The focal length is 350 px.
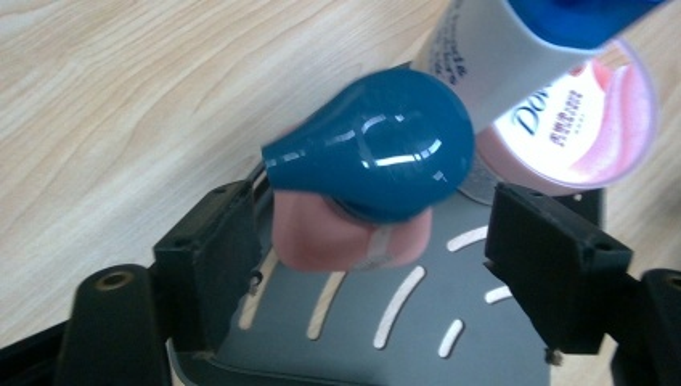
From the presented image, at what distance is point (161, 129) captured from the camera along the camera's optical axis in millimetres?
219

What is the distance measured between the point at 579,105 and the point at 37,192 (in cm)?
30.3

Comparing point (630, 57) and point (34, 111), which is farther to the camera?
point (34, 111)

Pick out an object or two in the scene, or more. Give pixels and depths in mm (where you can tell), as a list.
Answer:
- tray [402,338]: 213 mm
- jar [587,121]: 173 mm
- white tube [490,65]: 104 mm
- pink bottle [338,234]

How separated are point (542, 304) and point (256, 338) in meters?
0.17

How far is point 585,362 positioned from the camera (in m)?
0.23

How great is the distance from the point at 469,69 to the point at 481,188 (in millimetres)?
116

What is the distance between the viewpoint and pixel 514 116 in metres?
0.17

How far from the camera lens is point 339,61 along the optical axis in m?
0.24

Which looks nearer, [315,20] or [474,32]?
[474,32]

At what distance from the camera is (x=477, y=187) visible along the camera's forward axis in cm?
21.2

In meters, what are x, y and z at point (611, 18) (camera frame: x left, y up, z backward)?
(-0.061, 0.040, -0.079)

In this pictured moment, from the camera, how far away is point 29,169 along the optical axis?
0.673 ft

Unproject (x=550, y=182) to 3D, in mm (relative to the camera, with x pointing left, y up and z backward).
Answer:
(-101, 5, -167)

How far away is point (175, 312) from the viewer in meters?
0.07

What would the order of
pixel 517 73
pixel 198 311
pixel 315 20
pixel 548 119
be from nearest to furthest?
pixel 198 311 < pixel 517 73 < pixel 548 119 < pixel 315 20

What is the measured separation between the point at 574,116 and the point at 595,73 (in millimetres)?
29

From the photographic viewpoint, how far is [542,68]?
0.09 metres
